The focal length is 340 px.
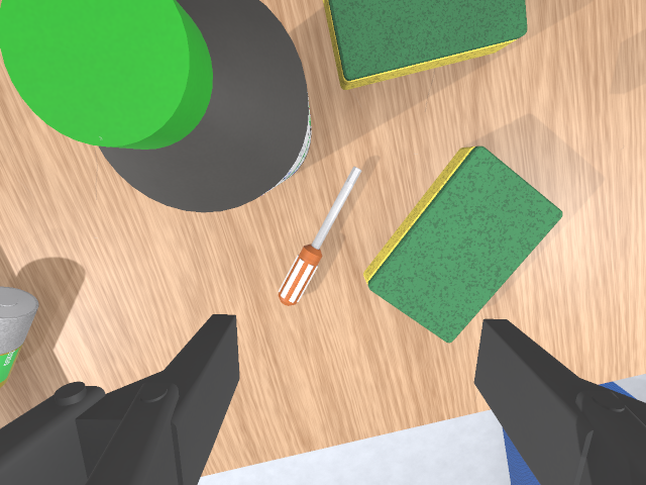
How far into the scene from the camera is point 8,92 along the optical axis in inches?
7.71

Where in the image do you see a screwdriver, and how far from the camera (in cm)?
(312,251), 20.9 cm

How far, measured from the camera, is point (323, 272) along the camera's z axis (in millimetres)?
226

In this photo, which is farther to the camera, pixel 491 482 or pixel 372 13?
pixel 491 482

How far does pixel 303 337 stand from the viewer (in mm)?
237

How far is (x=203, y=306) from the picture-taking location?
0.230 meters

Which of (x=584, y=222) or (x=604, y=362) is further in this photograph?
(x=604, y=362)

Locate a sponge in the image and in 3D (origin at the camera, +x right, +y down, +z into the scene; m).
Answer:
(460, 243), at (0.081, 0.000, 0.197)

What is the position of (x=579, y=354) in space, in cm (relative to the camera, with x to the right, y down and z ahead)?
(18.8, 8.2, 24.5)

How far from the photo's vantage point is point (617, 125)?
20.8cm

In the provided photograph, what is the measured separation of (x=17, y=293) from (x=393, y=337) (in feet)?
0.828

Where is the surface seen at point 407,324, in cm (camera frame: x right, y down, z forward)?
(6.0, 5.8, 23.7)

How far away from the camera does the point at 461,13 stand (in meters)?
0.165

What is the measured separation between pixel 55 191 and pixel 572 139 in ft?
1.068

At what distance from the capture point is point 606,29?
19.5cm

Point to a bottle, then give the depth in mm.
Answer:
(166,91), 56 mm

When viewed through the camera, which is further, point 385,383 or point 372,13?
point 385,383

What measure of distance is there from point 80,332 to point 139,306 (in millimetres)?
47

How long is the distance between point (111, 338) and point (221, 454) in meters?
0.121

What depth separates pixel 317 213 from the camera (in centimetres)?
21.7
